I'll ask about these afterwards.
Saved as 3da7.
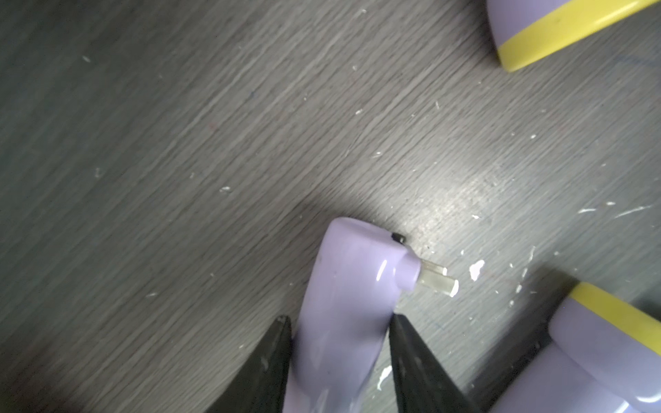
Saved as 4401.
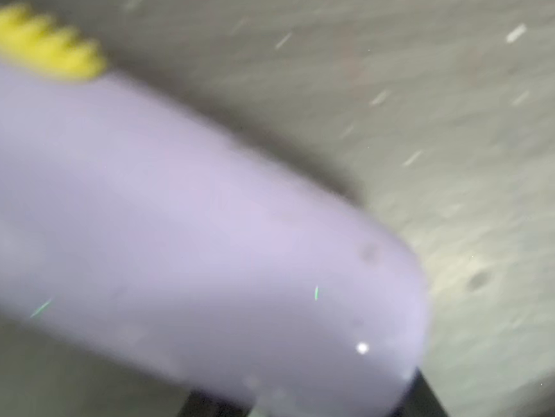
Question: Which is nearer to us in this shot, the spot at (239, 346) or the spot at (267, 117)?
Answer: the spot at (239, 346)

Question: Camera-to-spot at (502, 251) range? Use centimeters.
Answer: 10.2 cm

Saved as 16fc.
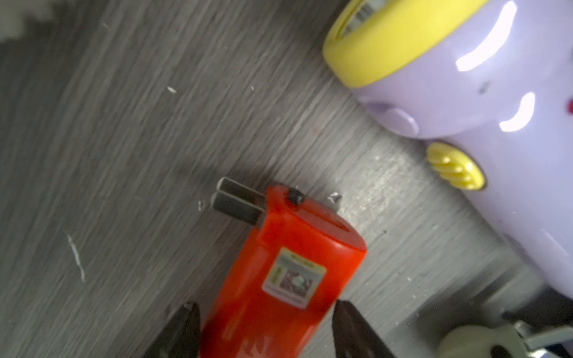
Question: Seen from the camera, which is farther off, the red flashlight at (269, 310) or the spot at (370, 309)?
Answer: the spot at (370, 309)

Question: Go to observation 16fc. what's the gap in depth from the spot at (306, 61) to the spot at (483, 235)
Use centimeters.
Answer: 3.0 cm

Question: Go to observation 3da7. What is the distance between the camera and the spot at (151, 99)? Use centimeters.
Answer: 9.4 cm

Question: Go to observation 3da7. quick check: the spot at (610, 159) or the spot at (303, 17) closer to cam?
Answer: the spot at (303, 17)

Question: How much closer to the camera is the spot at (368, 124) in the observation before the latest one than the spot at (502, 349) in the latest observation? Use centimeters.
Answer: 2.5 cm

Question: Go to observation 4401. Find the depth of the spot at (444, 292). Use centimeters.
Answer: 10.3 cm

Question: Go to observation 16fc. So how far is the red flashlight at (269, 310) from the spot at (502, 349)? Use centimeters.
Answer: 10.3 cm

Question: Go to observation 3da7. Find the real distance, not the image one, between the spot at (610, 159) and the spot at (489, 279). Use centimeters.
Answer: 8.1 cm

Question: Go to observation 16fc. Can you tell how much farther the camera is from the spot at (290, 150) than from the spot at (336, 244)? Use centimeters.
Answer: 2.4 cm

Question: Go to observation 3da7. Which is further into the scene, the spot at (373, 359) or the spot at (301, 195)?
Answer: the spot at (301, 195)

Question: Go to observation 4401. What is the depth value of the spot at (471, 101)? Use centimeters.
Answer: 9.3 cm

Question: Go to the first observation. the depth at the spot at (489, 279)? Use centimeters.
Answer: 12.0 cm

